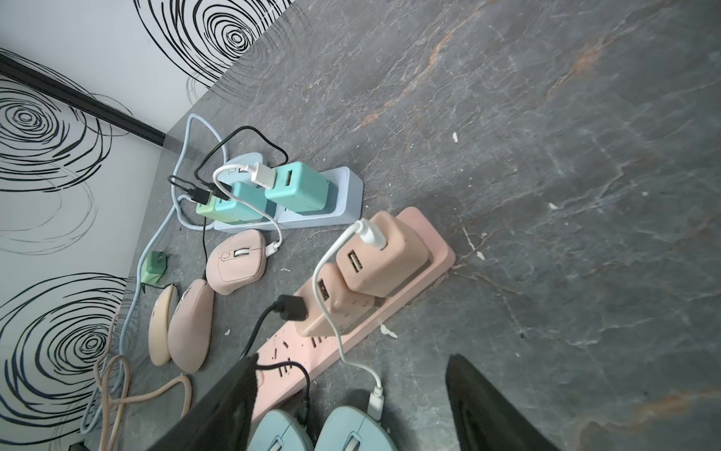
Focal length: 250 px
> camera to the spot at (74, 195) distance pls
roughly 61.3 cm
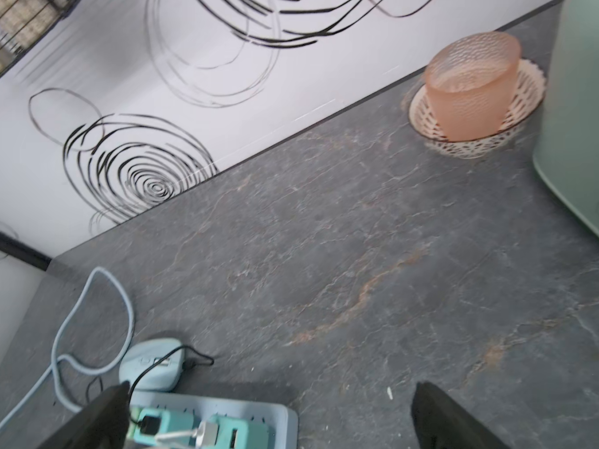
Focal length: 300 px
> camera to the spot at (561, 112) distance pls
roughly 23.1 cm
